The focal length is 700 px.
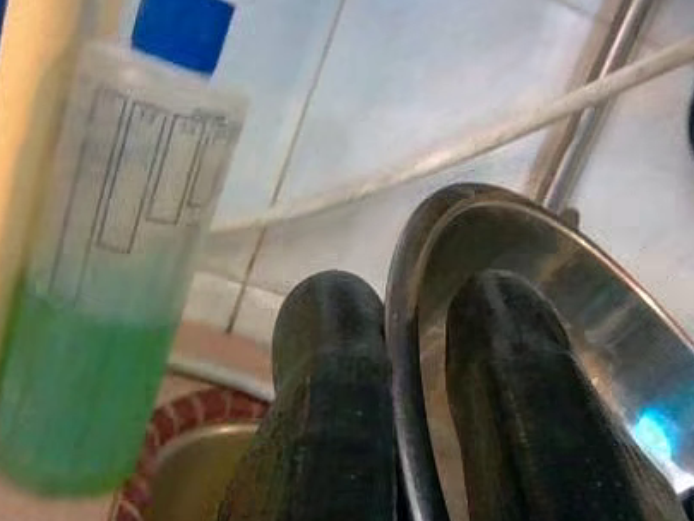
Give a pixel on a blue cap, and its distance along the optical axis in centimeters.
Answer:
(180, 24), 23.3 centimeters

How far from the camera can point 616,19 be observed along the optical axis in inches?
17.21

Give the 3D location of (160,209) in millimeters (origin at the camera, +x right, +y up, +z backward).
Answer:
(-64, 17, -240)

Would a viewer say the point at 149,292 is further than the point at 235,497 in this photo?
Yes

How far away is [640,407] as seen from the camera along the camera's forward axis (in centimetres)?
20.2

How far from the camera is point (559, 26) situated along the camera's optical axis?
1.433ft

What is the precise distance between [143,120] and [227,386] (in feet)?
0.677

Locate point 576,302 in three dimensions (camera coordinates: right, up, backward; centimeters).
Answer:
(6.6, -1.2, -19.5)

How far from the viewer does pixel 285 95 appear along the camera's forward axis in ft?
1.368

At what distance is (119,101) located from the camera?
22.3cm

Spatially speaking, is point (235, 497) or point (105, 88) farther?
point (105, 88)

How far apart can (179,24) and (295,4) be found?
0.608ft

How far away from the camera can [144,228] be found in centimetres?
24.0

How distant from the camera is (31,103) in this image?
0.740 feet

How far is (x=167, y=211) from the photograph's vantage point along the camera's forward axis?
0.794 ft

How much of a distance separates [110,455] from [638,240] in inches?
15.50

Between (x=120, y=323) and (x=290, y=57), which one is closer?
(x=120, y=323)

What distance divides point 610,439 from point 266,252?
1.275 ft
